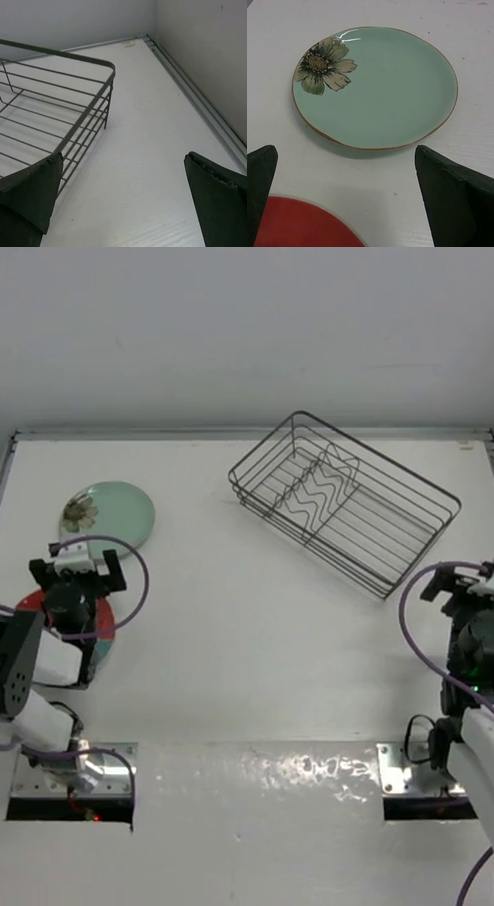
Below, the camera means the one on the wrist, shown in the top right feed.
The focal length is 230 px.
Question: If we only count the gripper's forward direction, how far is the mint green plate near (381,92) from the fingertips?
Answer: 0.127 m

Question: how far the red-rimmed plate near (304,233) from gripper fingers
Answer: 0.093 m

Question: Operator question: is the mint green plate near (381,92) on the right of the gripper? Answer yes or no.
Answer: yes

